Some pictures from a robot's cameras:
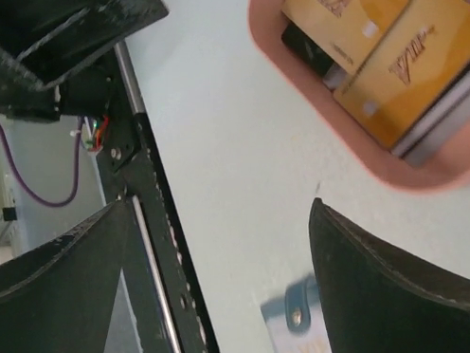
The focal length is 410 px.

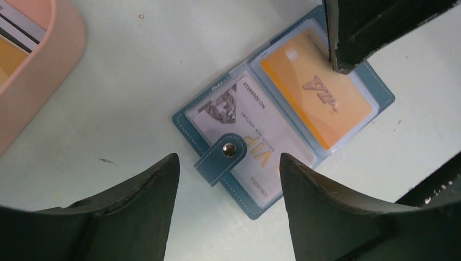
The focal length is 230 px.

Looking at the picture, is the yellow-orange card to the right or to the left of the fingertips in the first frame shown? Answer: right
